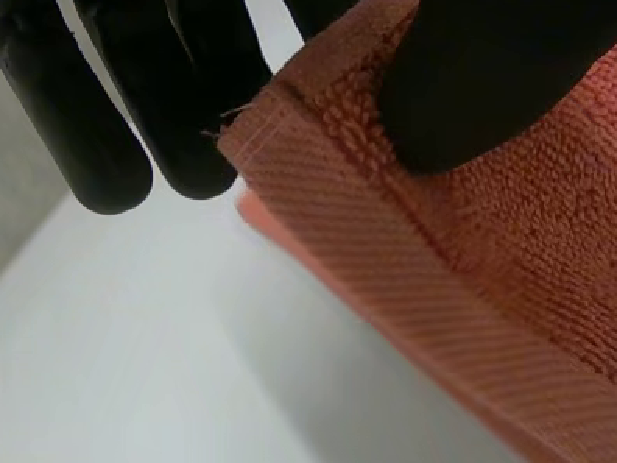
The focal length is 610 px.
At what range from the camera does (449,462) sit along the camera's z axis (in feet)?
0.670

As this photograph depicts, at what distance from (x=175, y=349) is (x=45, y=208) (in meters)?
0.360

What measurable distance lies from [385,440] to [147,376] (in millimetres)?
168

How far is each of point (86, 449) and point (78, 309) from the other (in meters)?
0.138

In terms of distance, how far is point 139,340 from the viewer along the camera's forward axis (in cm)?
37.0

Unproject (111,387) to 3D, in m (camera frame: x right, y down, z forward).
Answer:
(-0.117, 0.092, 0.361)

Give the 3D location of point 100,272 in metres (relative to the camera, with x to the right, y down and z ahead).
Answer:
(-0.161, 0.031, 0.466)

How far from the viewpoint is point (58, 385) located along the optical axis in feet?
1.332

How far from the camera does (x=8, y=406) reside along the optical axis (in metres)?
0.437

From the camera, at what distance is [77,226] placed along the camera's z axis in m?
0.555

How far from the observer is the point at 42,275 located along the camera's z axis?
543 millimetres

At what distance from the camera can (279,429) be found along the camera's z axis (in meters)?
0.257

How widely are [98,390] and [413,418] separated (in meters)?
0.222

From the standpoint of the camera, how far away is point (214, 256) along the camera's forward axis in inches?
14.61

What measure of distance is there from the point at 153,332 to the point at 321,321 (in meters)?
0.133

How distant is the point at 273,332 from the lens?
296 millimetres

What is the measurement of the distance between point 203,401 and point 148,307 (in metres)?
0.106

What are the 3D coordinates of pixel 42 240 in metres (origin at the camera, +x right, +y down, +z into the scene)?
(-0.267, 0.009, 0.599)
